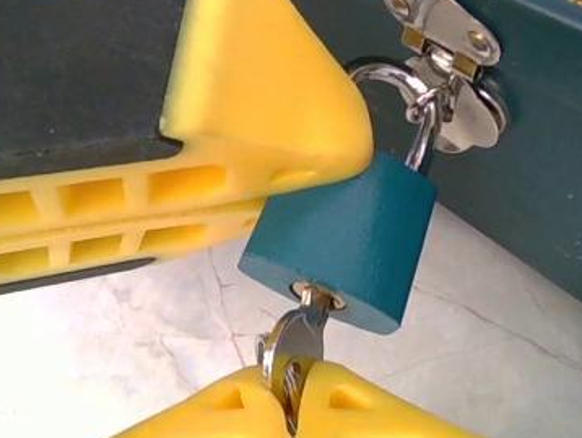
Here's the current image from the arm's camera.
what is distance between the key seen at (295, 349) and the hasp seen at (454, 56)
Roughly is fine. 5 cm.
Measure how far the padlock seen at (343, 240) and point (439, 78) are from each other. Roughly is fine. 3 cm.
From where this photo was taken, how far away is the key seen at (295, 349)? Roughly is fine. 9 cm.
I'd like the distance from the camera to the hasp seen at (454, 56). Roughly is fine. 10 cm.
